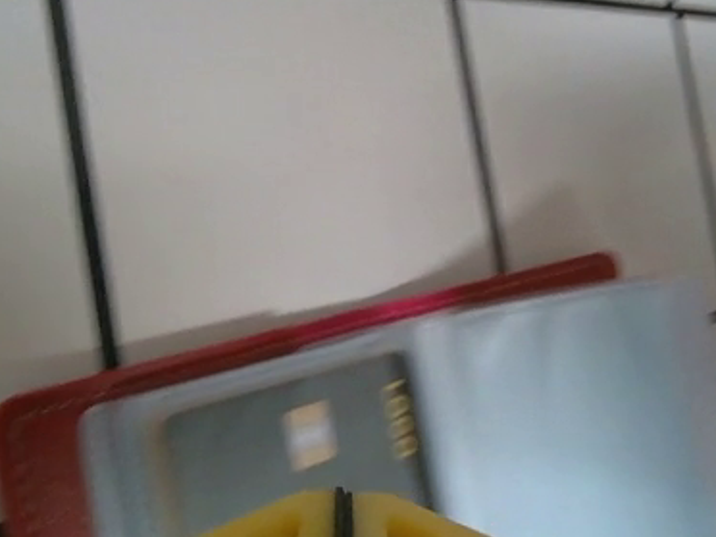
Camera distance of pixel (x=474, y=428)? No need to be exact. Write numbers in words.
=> one hundred sixty-six millimetres
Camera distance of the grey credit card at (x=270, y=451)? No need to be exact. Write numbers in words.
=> one hundred thirty-eight millimetres
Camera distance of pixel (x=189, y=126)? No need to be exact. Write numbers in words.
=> one hundred forty-eight millimetres
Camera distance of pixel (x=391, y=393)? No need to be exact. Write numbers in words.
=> one hundred fifty-five millimetres
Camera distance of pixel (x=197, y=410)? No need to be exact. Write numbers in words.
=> one hundred thirty-three millimetres
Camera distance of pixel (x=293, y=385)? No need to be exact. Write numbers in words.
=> one hundred forty-three millimetres
